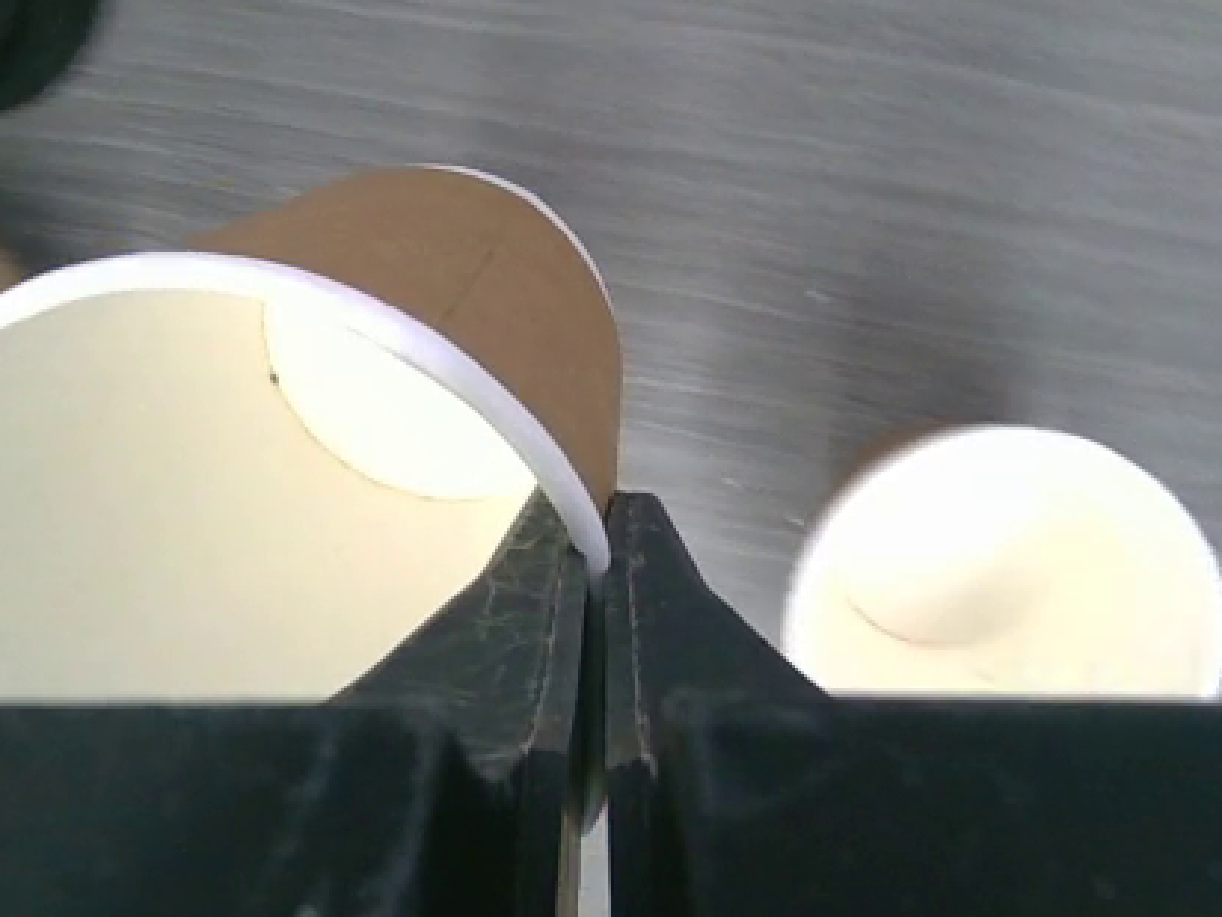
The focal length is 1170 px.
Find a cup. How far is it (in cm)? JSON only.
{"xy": [992, 562], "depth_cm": 32.2}
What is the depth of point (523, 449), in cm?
10.9
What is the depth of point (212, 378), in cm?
17.0
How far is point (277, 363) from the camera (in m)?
0.184
